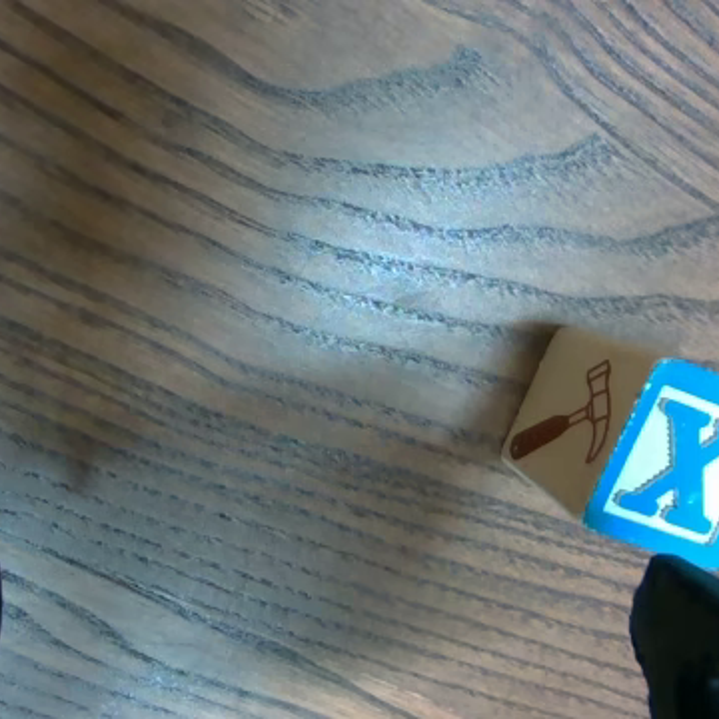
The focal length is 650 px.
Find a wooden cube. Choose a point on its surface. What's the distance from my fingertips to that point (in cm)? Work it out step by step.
Where the fingertips would meet: at (285, 590), depth ≈ 9.5 cm
Wooden cube: at (646, 438), depth ≈ 10.5 cm
Ahead = object depth - fingertip depth = 10.5 - 9.5 = 1.0 cm
Right of the fingertips ≈ 5.8 cm
Down from the fingertips ≈ -2.1 cm
Straight-line distance = √(ahead² + right² + down²) = √(1.0² + 5.8² + (-2.1)²) = 6.2 cm
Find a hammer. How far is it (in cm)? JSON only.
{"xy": [540, 436], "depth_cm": 12.4}
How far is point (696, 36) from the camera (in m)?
0.123
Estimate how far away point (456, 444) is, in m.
0.134
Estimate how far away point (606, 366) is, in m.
0.112
